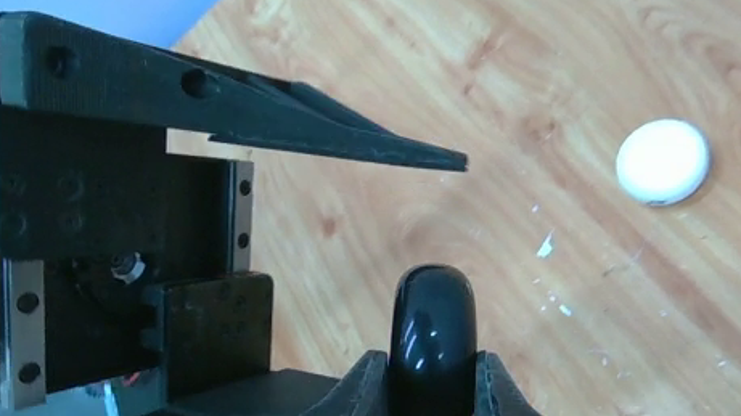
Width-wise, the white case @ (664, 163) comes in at 5 centimetres.
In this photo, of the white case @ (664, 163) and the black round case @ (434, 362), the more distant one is the white case.
